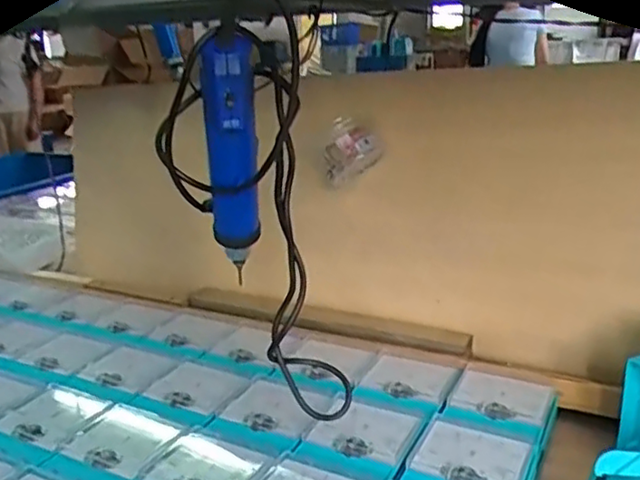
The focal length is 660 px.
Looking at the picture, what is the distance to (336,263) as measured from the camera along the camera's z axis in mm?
798

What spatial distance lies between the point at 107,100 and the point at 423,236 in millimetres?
621

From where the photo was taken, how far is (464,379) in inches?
28.59

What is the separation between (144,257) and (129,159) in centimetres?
20.0

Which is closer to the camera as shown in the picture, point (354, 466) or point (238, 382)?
point (354, 466)

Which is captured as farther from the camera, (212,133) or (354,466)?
(354,466)

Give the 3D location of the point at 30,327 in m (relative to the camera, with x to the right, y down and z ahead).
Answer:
(-0.395, 0.119, 0.898)

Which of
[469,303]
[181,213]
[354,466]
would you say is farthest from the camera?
[181,213]

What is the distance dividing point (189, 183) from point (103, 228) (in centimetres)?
67.8

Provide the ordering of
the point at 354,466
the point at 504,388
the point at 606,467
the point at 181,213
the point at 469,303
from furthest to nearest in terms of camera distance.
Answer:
the point at 181,213, the point at 469,303, the point at 504,388, the point at 354,466, the point at 606,467

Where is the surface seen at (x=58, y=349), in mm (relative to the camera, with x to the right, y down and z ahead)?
(-339, 142, 852)

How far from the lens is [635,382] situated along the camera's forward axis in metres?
0.62

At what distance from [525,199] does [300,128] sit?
276 millimetres

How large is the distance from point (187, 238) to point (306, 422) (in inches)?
29.68

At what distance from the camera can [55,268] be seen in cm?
112.8

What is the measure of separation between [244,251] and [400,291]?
259 mm

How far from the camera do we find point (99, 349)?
0.82 meters

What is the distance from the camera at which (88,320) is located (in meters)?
0.91

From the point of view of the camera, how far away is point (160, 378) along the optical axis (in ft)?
2.45

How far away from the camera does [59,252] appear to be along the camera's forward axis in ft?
3.68

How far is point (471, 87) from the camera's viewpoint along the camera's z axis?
0.76 meters

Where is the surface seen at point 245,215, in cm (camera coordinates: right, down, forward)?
(-6.6, -2.2, 57.8)

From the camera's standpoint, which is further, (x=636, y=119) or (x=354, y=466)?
(x=636, y=119)
